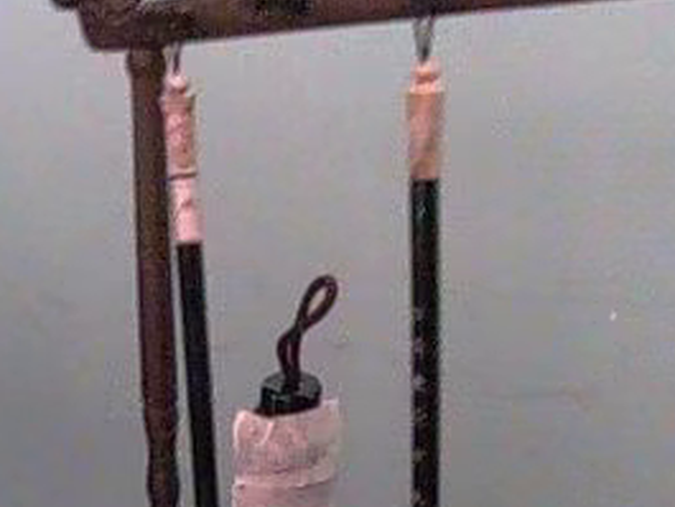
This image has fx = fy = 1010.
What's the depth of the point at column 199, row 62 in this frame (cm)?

53.3 cm

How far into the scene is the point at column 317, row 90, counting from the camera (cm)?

49.7 cm

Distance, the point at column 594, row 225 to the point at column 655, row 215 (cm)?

2.5 cm

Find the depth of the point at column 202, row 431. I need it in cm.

32.3 cm

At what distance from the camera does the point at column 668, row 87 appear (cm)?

41.0 cm

